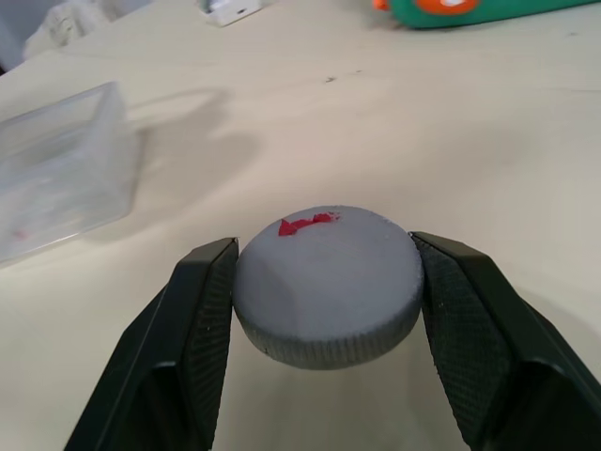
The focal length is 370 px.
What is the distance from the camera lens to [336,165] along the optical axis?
0.192 meters

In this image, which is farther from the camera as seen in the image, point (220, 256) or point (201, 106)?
point (201, 106)

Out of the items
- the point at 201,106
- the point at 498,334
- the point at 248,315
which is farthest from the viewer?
the point at 201,106

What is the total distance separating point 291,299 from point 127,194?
18.0 cm

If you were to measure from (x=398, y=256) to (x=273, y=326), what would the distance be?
3.4cm

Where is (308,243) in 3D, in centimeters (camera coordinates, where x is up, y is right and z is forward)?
(-0.5, 0.3, 9.4)

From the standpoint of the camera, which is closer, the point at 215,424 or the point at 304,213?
the point at 215,424

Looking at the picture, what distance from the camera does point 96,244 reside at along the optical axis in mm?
206

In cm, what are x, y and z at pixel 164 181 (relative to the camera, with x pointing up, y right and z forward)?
(2.7, -8.3, 23.5)

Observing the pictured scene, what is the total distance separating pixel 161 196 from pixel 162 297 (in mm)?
167

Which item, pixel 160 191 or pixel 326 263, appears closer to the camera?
pixel 326 263

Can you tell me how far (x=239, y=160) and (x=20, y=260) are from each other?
0.465ft

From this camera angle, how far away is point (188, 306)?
6.6cm

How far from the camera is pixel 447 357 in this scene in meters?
0.076

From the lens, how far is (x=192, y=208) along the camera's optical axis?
205 mm

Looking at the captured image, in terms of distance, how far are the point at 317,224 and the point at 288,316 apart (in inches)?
1.17

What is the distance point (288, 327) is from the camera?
7.7 centimetres

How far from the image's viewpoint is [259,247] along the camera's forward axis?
97mm

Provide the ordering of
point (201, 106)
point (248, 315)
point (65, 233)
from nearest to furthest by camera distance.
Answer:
point (248, 315)
point (65, 233)
point (201, 106)

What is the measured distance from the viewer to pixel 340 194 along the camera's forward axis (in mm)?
173

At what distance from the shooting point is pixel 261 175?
208 mm

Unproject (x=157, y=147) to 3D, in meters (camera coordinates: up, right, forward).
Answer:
(0.057, -0.102, 0.272)

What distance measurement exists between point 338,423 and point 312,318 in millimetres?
26
